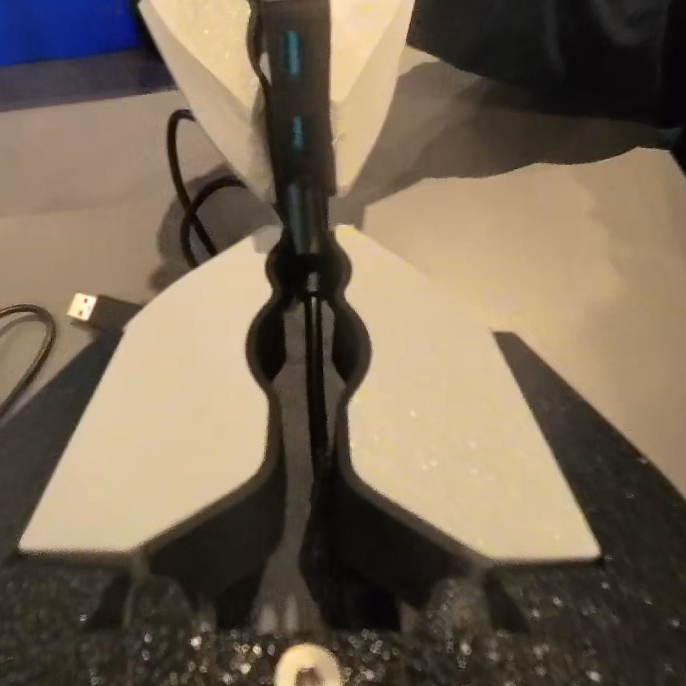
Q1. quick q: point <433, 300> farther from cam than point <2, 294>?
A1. Nope.

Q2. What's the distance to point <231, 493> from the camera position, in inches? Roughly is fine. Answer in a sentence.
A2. The distance between the camera and point <231, 493> comes out to 3 inches.

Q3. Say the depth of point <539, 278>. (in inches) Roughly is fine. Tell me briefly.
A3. Point <539, 278> lies at roughly 11 inches from the camera.

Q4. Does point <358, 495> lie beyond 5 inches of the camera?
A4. Nope.

